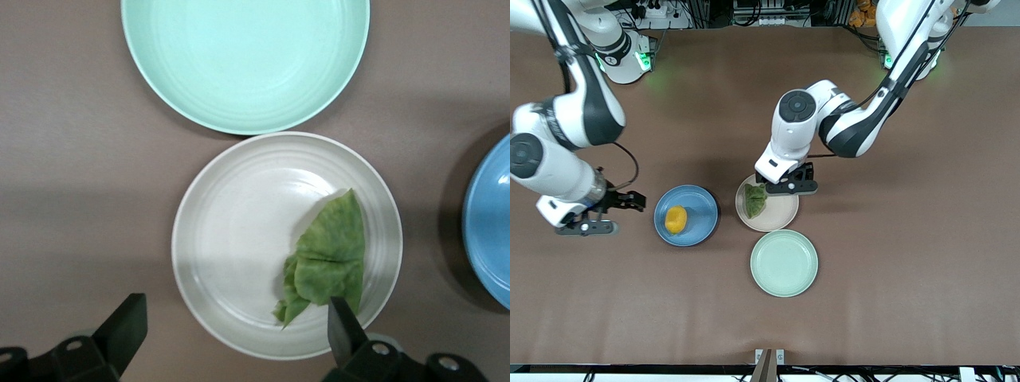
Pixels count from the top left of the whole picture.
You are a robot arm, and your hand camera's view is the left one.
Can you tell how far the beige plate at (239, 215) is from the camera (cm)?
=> 28.0 centimetres
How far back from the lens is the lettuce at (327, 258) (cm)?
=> 26.7 centimetres
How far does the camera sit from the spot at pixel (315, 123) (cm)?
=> 28.2 centimetres
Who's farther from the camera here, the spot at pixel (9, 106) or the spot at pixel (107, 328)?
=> the spot at pixel (9, 106)
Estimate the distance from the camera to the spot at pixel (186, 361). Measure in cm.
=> 29.1 centimetres
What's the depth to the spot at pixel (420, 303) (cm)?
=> 29.8 centimetres
